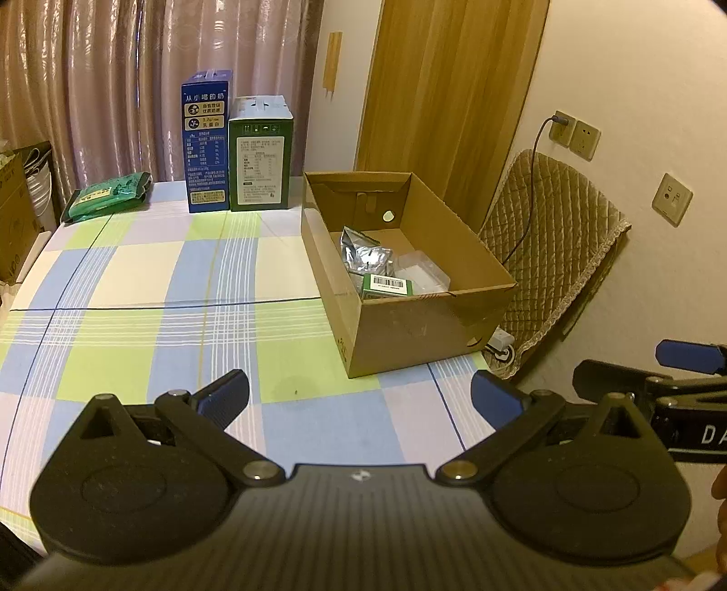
<question>Checking: how far is the quilted chair at pixel (550, 255) from my camera right now? Use a full sentence.</question>
<answer>The distance between the lens and the quilted chair at pixel (550, 255) is 78.2 cm.</answer>
<question>I'm trying to tell which is farther from the camera, the green packet at pixel (107, 196) or the silver foil pouch at pixel (366, 257). Use a full sentence.</question>
<answer>In terms of distance to the camera, between the green packet at pixel (107, 196) and the silver foil pouch at pixel (366, 257) the larger belongs to the green packet.</answer>
<question>Distance between the checked tablecloth at pixel (150, 291) and the open cardboard box at pixel (409, 328) please
Use a full sentence.</question>
<answer>The distance from the checked tablecloth at pixel (150, 291) to the open cardboard box at pixel (409, 328) is 40.7 cm.</answer>
<question>Farther one, the green carton at pixel (260, 157) or the checked tablecloth at pixel (150, 291)? Use a full sentence.</question>
<answer>Checking the green carton at pixel (260, 157) against the checked tablecloth at pixel (150, 291), the farther from the camera turns out to be the green carton.</answer>
<question>does the tall blue carton at pixel (205, 150) sit further than 100 cm away from the lens</question>
<answer>No.</answer>
<question>How far from the green packet at pixel (107, 196) is the silver foil pouch at pixel (366, 257)? Use a full sentence.</question>
<answer>Taking depth into account, the silver foil pouch at pixel (366, 257) and the green packet at pixel (107, 196) are 60.4 cm apart.</answer>
<question>Which has the larger depth value, the point at (316, 66) or the open cardboard box at pixel (409, 328)? Use a full sentence.</question>
<answer>Comparing the open cardboard box at pixel (409, 328) and the point at (316, 66), the more distant object is the point at (316, 66).</answer>
